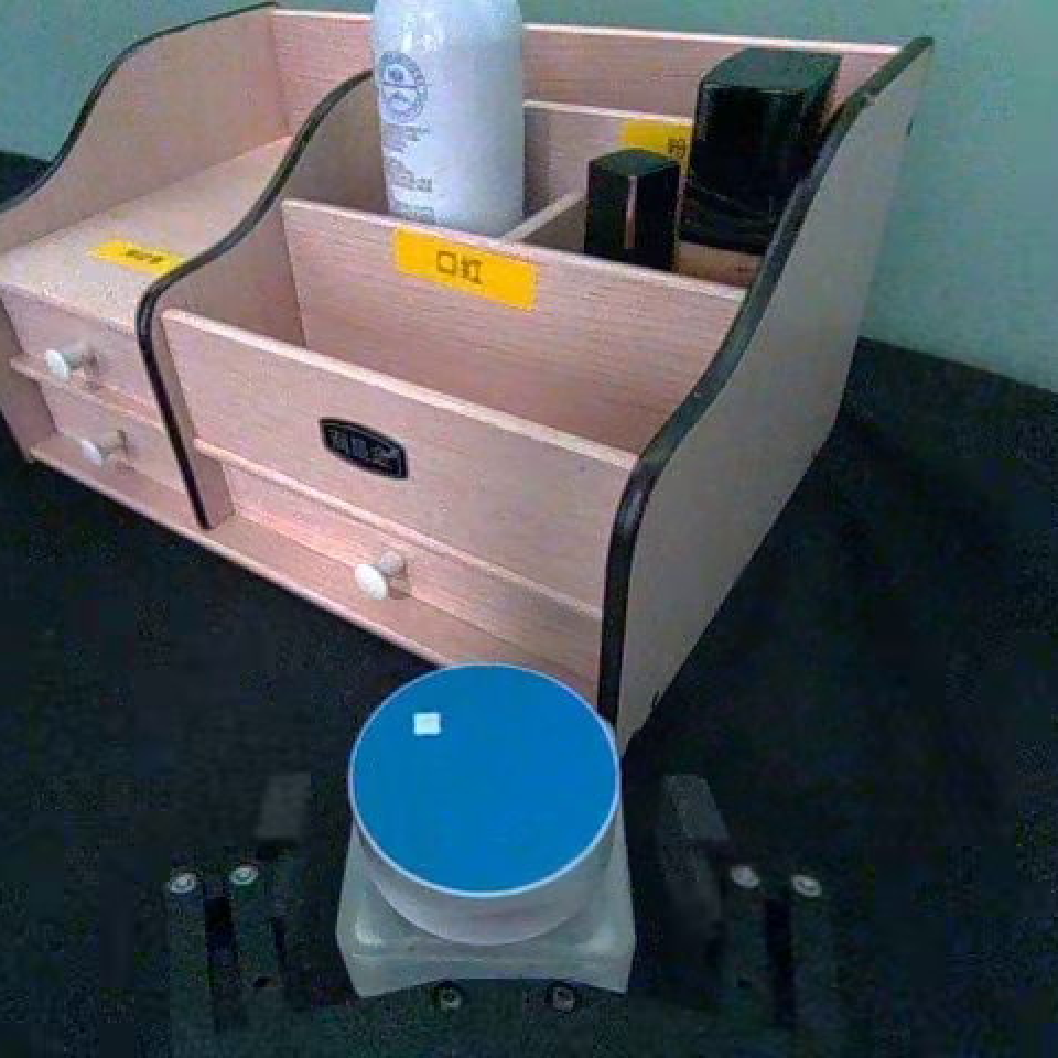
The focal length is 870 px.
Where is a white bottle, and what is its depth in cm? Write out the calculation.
Position in the image: (448, 56)
Edge pixels: (382, 117), (523, 117)
Size in the image = 523 - 382 = 141 px
True size ≈ 4.2 cm
Distance = focal length * true size / size in the image = 870 * 4.2 / 141 = 25.9 cm
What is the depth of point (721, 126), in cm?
21.1
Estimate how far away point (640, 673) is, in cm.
22.1
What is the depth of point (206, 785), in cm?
23.9
